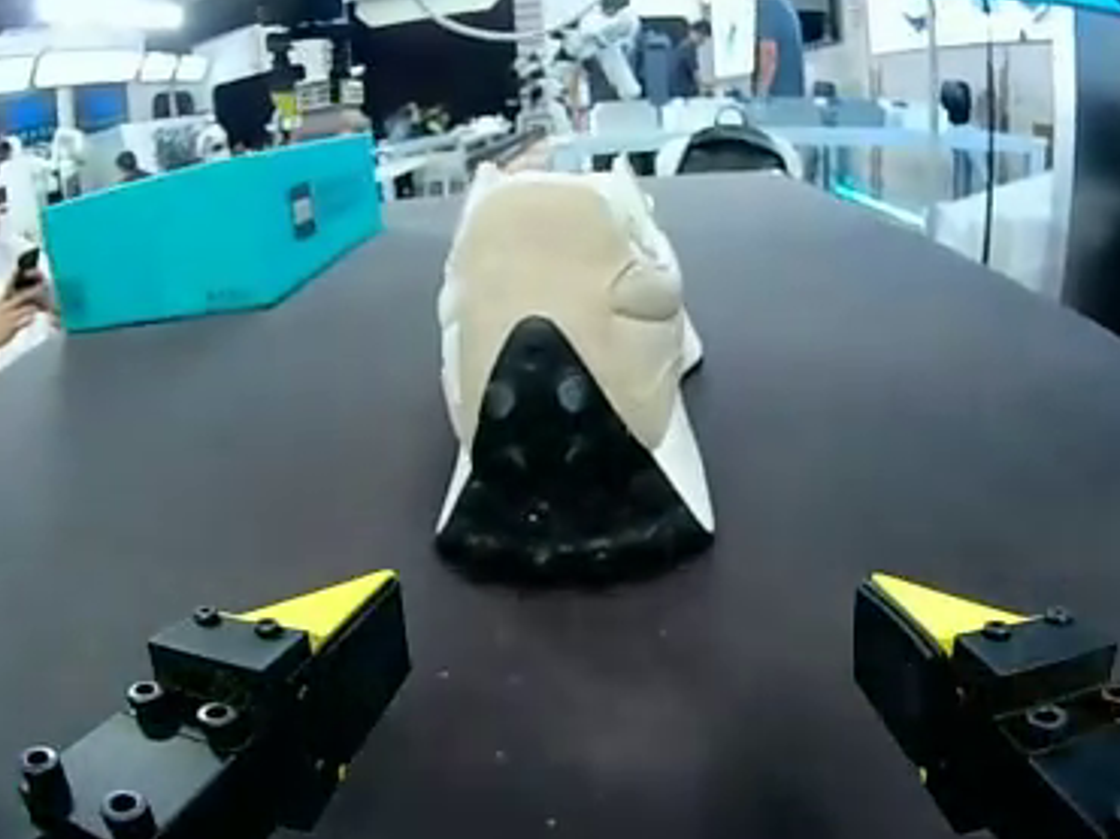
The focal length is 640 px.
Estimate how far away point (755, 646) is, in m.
0.16
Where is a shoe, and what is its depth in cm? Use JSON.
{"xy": [561, 355], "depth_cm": 16.8}
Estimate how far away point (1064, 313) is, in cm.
39.2
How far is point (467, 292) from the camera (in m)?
0.17
